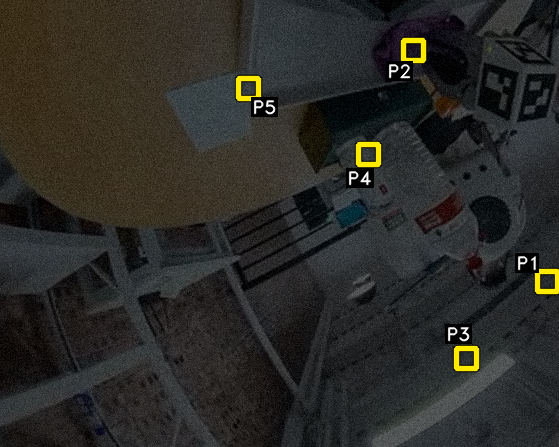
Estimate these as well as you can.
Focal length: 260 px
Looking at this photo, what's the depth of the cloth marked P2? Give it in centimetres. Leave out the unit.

26.4

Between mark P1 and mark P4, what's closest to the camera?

mark P4

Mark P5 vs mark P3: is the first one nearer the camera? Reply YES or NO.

YES.

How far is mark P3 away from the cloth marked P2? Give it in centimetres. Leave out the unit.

337.1

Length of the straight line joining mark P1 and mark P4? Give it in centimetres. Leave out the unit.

357.5

